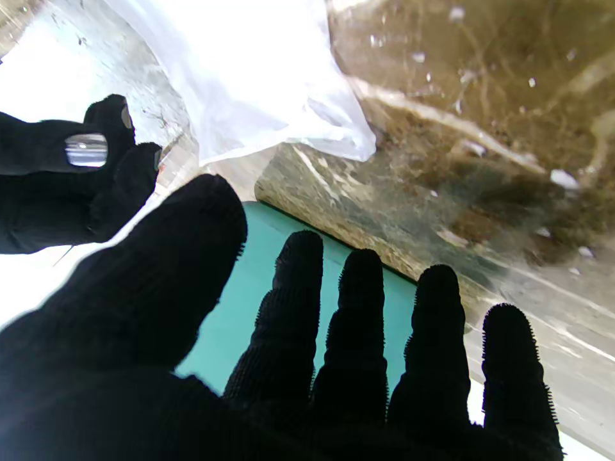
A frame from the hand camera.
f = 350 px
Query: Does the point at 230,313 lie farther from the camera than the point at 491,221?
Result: Yes
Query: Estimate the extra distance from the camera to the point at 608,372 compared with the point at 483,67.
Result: The point at 608,372 is farther by 3.8 inches.
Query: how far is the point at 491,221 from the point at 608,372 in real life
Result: It comes to 5.1 inches.
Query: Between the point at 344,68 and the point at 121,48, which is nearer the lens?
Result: I'd say the point at 344,68.
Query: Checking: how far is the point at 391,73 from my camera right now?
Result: The point at 391,73 sits about 3.9 inches away.
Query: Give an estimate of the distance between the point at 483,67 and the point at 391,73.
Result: About 1.1 inches, straight-line.
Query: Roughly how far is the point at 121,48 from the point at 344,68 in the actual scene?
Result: Best guess: 7.4 inches.
